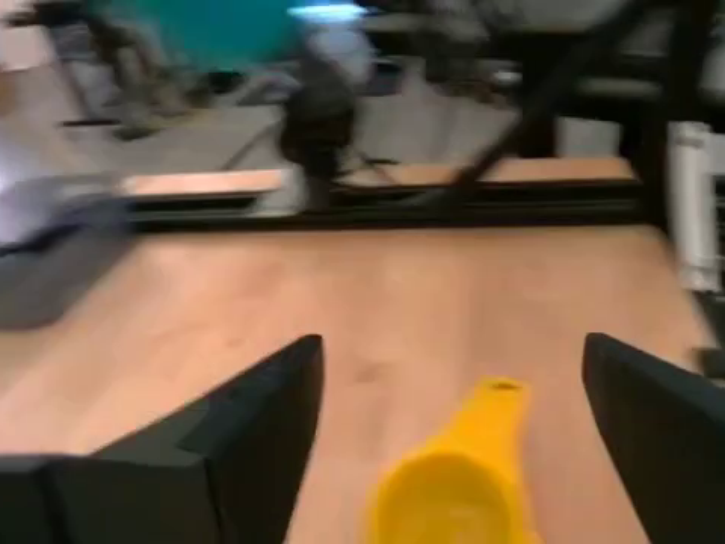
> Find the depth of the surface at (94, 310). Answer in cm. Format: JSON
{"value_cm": 51.6}
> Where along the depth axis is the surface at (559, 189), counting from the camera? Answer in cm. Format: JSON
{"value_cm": 53.7}
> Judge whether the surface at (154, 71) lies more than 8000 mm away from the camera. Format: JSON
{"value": false}
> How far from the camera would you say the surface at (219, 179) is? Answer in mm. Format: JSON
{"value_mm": 743}
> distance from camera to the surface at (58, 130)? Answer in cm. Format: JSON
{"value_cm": 439.0}
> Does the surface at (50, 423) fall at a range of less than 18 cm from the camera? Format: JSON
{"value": false}
